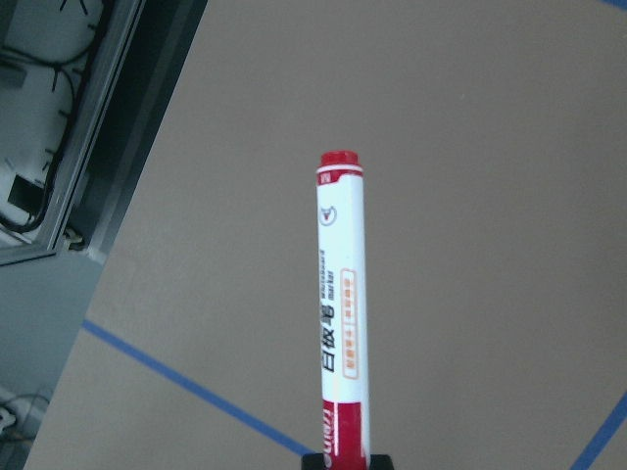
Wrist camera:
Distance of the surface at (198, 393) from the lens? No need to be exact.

40 cm.

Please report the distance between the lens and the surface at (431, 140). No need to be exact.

Roughly 32 cm.

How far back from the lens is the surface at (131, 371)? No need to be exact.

It's roughly 41 cm from the lens.

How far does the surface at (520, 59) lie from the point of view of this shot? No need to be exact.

Its depth is about 29 cm.

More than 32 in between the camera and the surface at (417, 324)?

No

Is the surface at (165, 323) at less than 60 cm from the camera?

Yes

